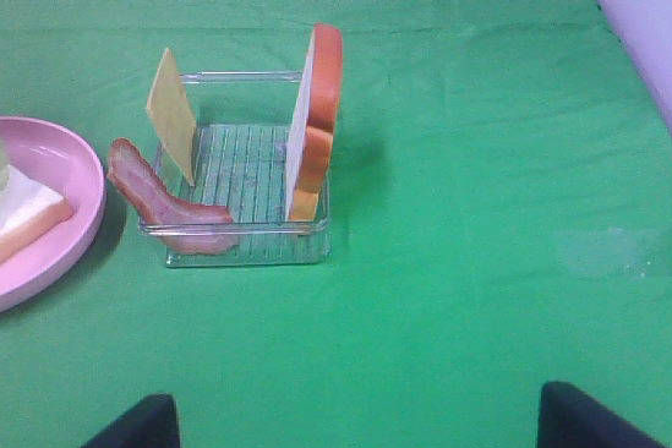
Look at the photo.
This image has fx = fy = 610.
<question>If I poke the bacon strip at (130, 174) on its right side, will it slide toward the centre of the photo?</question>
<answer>no</answer>
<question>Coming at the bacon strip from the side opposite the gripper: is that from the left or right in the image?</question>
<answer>left</answer>
